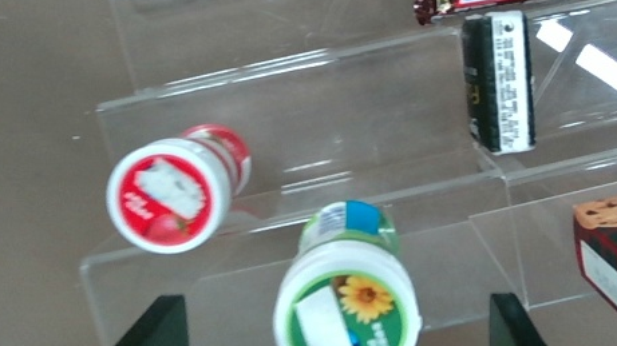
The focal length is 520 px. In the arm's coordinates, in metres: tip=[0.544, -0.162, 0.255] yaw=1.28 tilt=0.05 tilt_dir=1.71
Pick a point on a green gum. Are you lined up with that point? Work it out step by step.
Green gum: pixel (347, 317)
Where the gripper would land: (343, 251)
Error right in the image ≈ 0.001 m
Error up in the image ≈ -0.022 m
Image right, in the arm's axes = (cos(yaw), sin(yaw)) = (cos(1.28), sin(1.28)) = (0.287, 0.958)
Image up, in the arm's axes = (-sin(yaw), cos(yaw)) = (-0.958, 0.287)
Move = error right * image right + error up * image up = 0.001 * (0.287, 0.958) + (-0.022) * (-0.958, 0.287) = (0.021, -0.005) m
Target = tip + move = (0.544, -0.162) + (0.021, -0.005) = (0.565, -0.167) m
Distance to move = sqrt(0.021^2 + (-0.005)^2) = 0.022 m
Lined up (within 0.02 m)? 0.022 >= 0.02, so no
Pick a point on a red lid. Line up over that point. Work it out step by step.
Red lid: pixel (169, 194)
Where the gripper would land: (343, 251)
Error right in the image ≈ -0.083 m
Error up in the image ≈ 0.012 m
Image right, in the arm's axes = (cos(yaw), sin(yaw)) = (cos(1.28), sin(1.28)) = (0.287, 0.958)
Image up, in the arm's axes = (-sin(yaw), cos(yaw)) = (-0.958, 0.287)
Move = error right * image right + error up * image up = -0.083 * (0.287, 0.958) + 0.012 * (-0.958, 0.287) = (-0.035, -0.076) m
Target = tip + move = (0.544, -0.162) + (-0.035, -0.076) = (0.509, -0.238) m
Distance to move = sqrt((-0.035)^2 + (-0.076)^2) = 0.084 m
Lined up already (within 0.02 m)? 0.084 >= 0.02, so no
